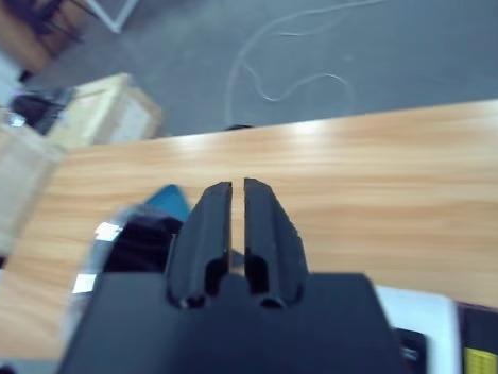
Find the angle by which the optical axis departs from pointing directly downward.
About 40°.
